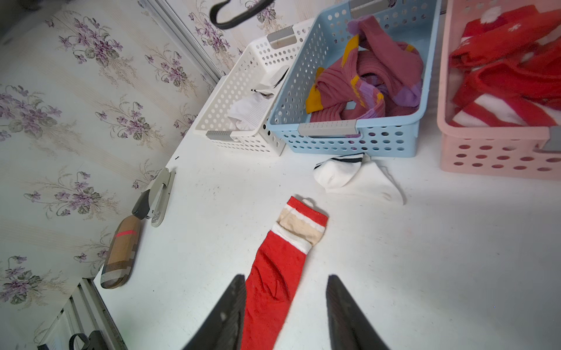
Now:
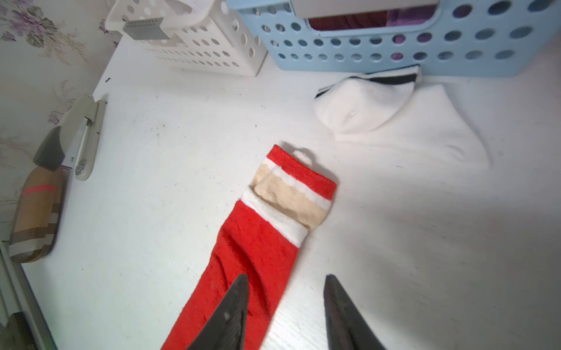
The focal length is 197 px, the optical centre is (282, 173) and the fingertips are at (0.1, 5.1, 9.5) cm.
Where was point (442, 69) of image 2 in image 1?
[377, 154]
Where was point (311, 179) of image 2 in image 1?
[313, 214]
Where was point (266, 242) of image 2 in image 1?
[287, 255]
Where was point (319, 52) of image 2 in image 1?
[314, 146]
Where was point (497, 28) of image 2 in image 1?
[390, 140]
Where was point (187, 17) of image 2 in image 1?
[246, 132]
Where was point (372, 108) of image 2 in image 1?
[341, 175]
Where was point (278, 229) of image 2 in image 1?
[294, 245]
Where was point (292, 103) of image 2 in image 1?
[301, 172]
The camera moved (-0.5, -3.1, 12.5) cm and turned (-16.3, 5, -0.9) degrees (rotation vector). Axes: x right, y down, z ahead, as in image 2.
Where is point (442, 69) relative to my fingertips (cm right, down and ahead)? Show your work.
In image 1: (377, 154)
Lens distortion: small
With the camera's turn undone = (377, 154) rotated by (16.3, -5, 0.9) degrees = (363, 98)
Disparity in x = 363 - 442 = -79 px
Pixels from centre = 363 - 282 = 81 px
Depth = (focal length × move right - pixels from centre × move ahead) / disparity = (197 × (-0.5) - 81 × 12.5) / (-79) = (-98.5 - 1012.5) / (-79) = -1111 / (-79) = 14.1 cm
Right of the camera ≈ 11.5 cm
Down from the camera ≈ -7.0 cm
From the fingertips = (right, down, depth) - fingertips = (11.5, -7.0, 14.1) - (0.1, 5.1, 9.5) = (11.4, -12.1, 4.6) cm
Would the fingertips close on that exact spot? no
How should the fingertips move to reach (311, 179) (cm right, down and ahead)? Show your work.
In image 1: (313, 214)
Lens distortion: small, but non-square pixels can throw off triangulation
Estimated depth ≈ 16.1 cm
Right of the camera = (x - centre x) × depth / focal length = (311 - 282) × 16.1 / 197 = 2.4 cm
Down from the camera = (y - centre y) × depth / focal length = (179 - 173) × 16.1 / 197 = 0.5 cm
From the fingertips = (right, down, depth) - fingertips = (2.4, 0.5, 16.1) - (0.1, 5.1, 9.5) = (2.3, -4.6, 6.6) cm
Would the fingertips close on that exact spot? no
